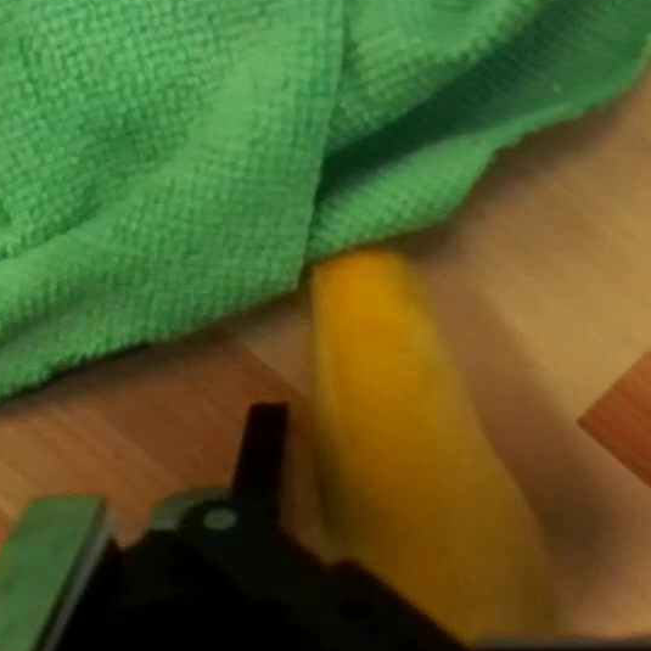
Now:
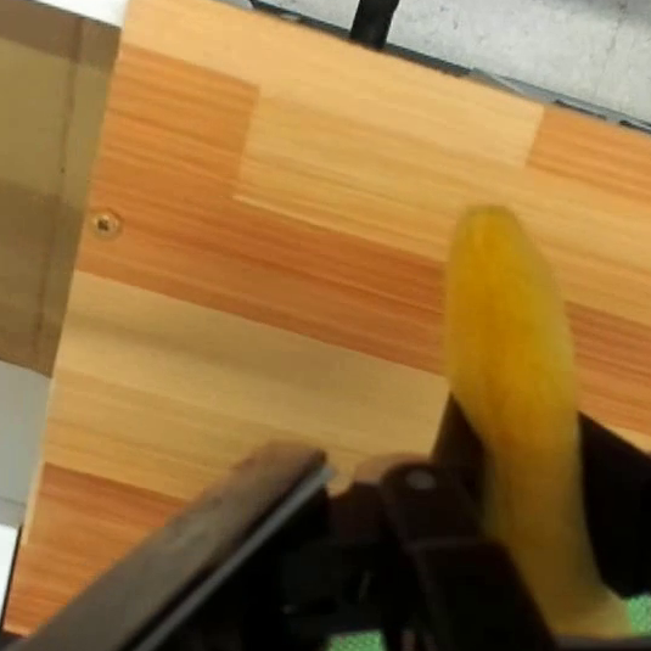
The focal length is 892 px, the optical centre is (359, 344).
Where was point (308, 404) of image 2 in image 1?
out of view
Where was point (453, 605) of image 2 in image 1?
on the gripper
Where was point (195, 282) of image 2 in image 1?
out of view
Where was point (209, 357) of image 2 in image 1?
out of view
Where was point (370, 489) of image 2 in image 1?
on the gripper
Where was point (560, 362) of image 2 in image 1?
moved
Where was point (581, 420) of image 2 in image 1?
on the gripper
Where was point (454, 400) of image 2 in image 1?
on the gripper
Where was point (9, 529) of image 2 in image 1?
out of view
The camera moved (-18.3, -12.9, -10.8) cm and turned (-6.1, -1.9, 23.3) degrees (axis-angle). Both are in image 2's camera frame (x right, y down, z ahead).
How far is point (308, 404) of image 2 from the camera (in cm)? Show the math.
Same point in image 1: out of view, so can't triangulate
Estimated depth ≈ 25.7 cm
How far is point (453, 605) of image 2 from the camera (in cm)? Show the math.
Same point in image 1: it moves with the camera, so can't triangulate
Estimated depth ≈ 9.3 cm
